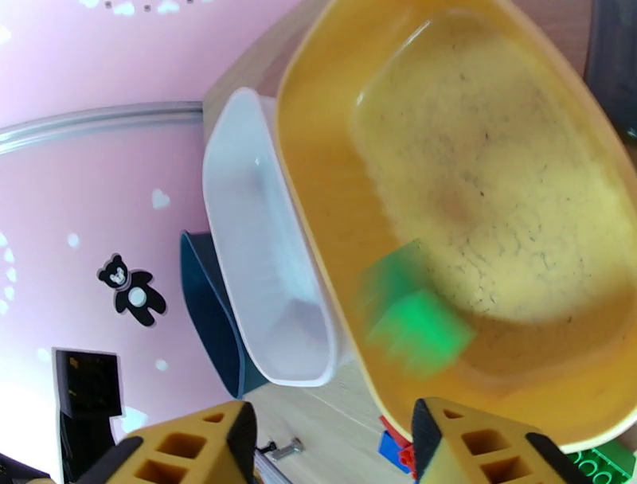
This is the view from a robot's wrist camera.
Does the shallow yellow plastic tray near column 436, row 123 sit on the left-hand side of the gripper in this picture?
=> no
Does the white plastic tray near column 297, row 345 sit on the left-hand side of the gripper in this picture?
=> yes
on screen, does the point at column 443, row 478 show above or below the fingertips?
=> In the photo, the point at column 443, row 478 is below the fingertips.
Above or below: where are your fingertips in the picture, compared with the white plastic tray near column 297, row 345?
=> In the picture, the fingertips are below the white plastic tray near column 297, row 345.
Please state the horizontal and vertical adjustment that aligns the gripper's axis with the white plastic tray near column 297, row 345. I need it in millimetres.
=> In the gripper's own frame, pointing the fingers straight at the white plastic tray near column 297, row 345 calls for a shift of 35 mm left and 153 mm down.
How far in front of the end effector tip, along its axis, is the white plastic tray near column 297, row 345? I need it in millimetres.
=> Moving straight along its axis, the tool tip reaches the level of the white plastic tray near column 297, row 345 after 194 mm.
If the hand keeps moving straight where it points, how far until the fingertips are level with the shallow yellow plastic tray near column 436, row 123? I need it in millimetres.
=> The forward distance from the fingertips along the gripper's axis to the shallow yellow plastic tray near column 436, row 123 is 142 mm.
